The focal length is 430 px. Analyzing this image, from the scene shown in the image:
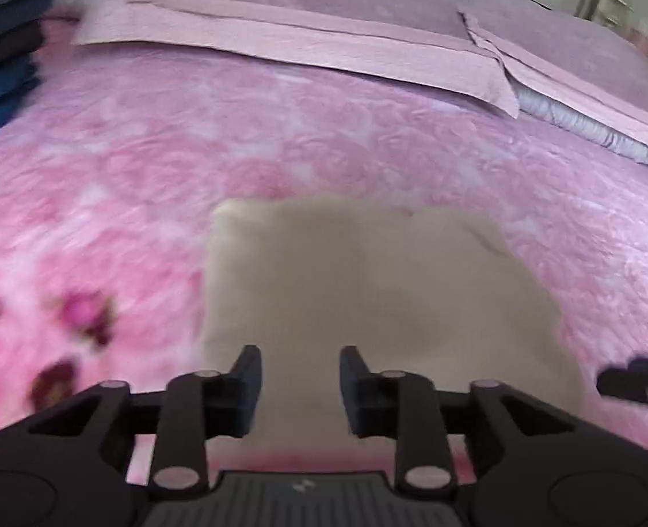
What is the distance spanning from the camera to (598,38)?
0.79m

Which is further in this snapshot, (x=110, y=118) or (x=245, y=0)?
(x=245, y=0)

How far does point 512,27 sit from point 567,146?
0.853 ft

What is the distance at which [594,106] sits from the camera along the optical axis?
738mm

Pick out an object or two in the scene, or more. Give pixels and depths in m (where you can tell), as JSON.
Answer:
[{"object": "pink bedspread", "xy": [110, 172], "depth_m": 0.340}, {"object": "folded cream garment", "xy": [369, 287]}]

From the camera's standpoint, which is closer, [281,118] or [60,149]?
[60,149]

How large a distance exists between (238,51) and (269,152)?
260 mm

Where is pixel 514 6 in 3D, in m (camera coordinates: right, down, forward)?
(0.417, -0.547, 0.731)

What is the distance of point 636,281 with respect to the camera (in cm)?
45.7

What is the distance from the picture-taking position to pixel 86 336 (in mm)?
218

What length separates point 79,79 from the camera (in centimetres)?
46.3

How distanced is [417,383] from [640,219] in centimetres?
75.6

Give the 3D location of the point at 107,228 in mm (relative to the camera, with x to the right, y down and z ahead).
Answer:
(-160, -25, 288)

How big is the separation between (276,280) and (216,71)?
42.5cm

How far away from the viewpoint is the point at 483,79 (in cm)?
66.6

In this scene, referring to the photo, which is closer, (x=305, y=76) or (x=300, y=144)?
(x=300, y=144)

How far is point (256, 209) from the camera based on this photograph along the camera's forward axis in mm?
331

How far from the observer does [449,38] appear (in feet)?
2.06
